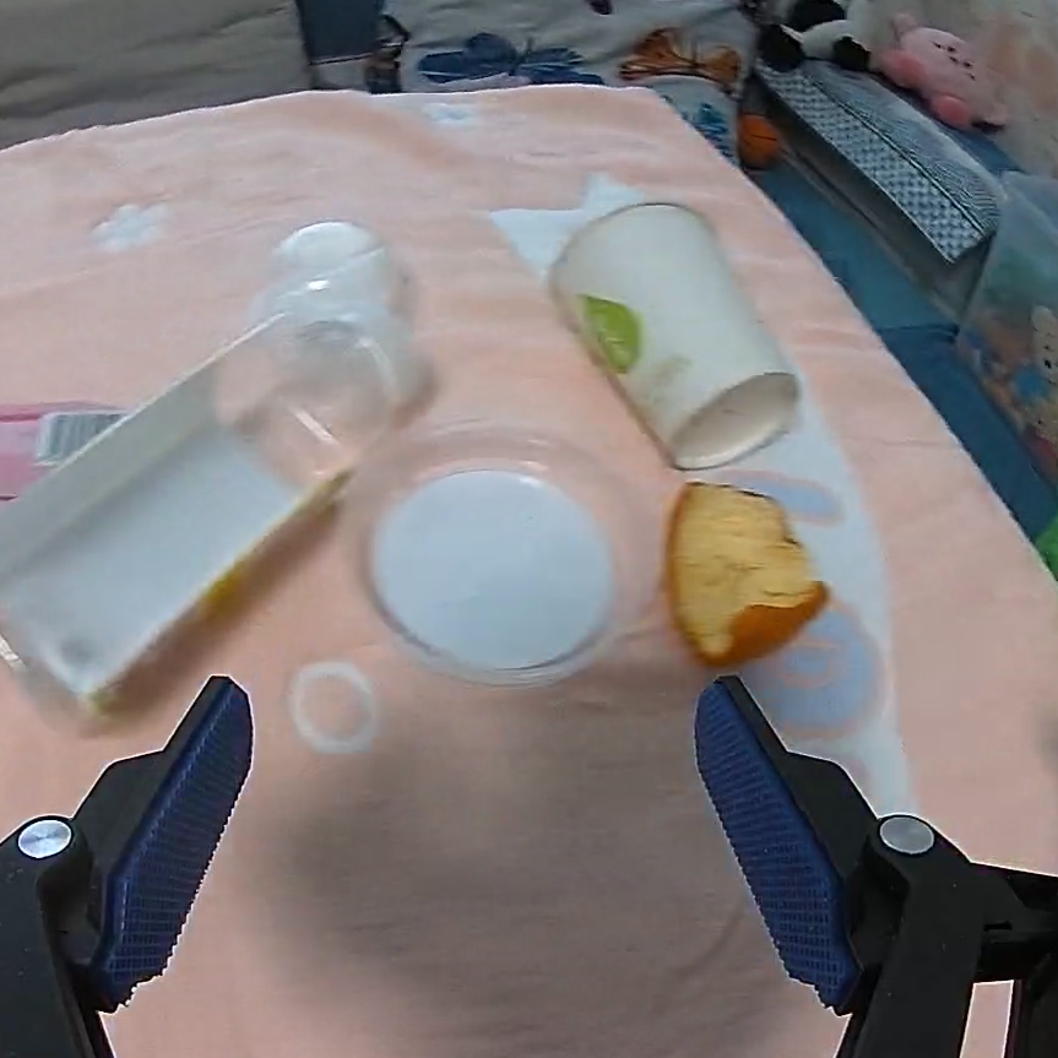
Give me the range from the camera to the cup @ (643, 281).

Approximately 0.247 m.

